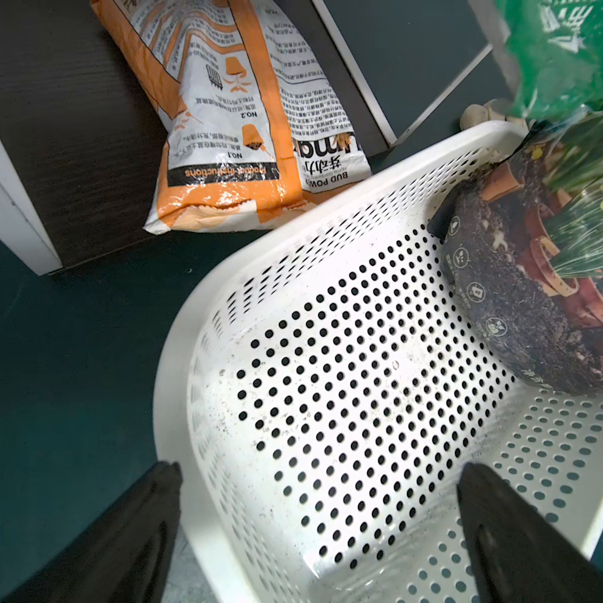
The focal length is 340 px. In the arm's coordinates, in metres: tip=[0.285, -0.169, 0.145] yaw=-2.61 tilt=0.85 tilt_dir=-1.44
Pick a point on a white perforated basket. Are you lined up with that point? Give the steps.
White perforated basket: pixel (334, 390)
Spot straight below the gripper: (233, 439)
Gap right in the image ≈ 0.069 m
Gap up in the image ≈ 0.028 m
Image right, in the arm's axes = (cos(yaw), sin(yaw)) = (cos(-2.61), sin(-2.61)) = (-0.862, -0.507)
Image up, in the arm's axes = (-sin(yaw), cos(yaw)) = (0.507, -0.862)
Move = gap right * image right + gap up * image up = 0.069 * (-0.862, -0.507) + 0.028 * (0.507, -0.862) = (-0.045, -0.059) m
New position = tip + move = (0.285, -0.169) + (-0.045, -0.059) = (0.240, -0.228) m
Length of the move = sqrt((-0.045)^2 + (-0.059)^2) = 0.074 m
Lined up (within 0.02 m)? 0.074 >= 0.02, so no
